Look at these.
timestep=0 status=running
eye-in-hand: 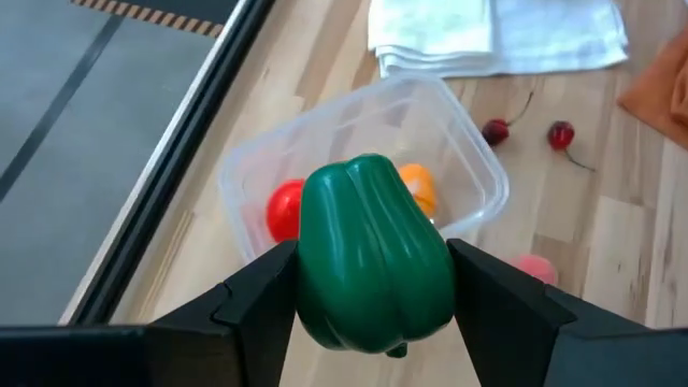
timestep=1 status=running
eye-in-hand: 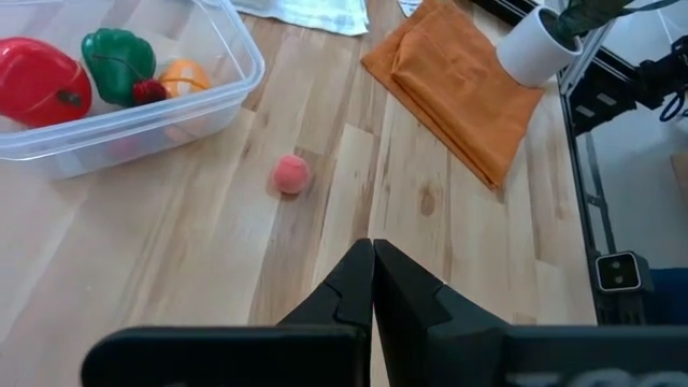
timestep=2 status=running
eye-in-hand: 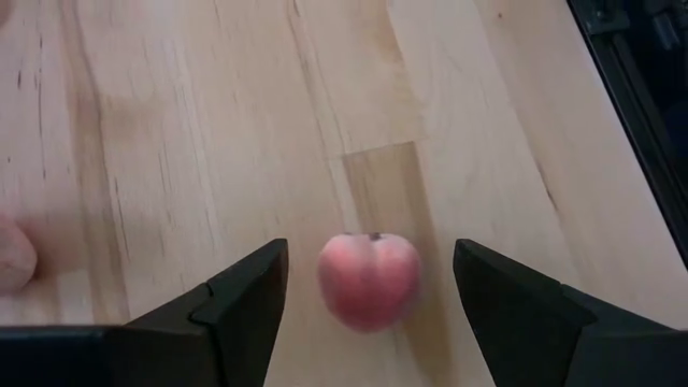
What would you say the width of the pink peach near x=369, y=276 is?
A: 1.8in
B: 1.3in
B
